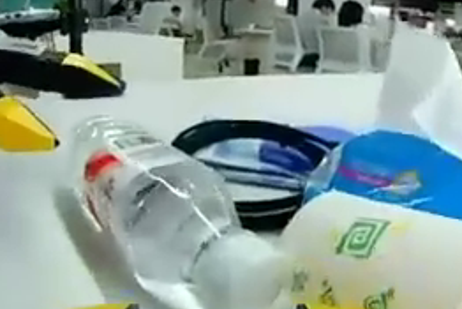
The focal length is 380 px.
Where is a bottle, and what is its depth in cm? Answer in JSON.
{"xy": [163, 203], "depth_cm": 16.2}
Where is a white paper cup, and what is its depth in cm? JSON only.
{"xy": [445, 276], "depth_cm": 8.6}
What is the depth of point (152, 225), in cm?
16.0
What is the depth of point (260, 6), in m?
4.726
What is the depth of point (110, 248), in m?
0.202
